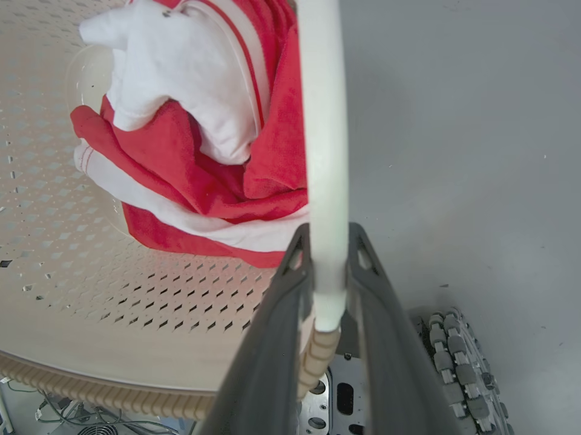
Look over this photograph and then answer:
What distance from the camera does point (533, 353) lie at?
524 mm

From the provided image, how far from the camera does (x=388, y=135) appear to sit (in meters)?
0.45

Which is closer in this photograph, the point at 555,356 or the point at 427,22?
the point at 427,22

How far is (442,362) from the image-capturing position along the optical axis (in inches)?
17.10

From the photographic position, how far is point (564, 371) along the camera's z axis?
1.693ft

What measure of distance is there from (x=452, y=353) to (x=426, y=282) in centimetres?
13.4

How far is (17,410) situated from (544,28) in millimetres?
1593

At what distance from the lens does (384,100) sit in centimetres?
42.9

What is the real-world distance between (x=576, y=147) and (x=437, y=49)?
245 millimetres

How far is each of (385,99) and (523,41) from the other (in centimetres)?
18.5

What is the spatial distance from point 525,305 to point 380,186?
347mm

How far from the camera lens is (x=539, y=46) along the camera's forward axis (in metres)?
0.34

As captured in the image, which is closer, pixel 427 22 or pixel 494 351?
pixel 427 22

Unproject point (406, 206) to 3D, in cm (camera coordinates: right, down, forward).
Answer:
(19.8, -2.0, 49.5)

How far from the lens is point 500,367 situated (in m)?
0.56

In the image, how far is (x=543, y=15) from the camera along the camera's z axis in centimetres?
32.2

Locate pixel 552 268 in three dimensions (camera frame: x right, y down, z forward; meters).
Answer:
(0.444, 0.088, 0.455)

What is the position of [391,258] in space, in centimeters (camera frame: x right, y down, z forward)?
(18.7, 7.6, 54.1)

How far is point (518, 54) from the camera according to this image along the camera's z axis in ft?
1.13

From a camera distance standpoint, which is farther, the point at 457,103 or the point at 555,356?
the point at 555,356

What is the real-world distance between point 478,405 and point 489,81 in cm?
45.3
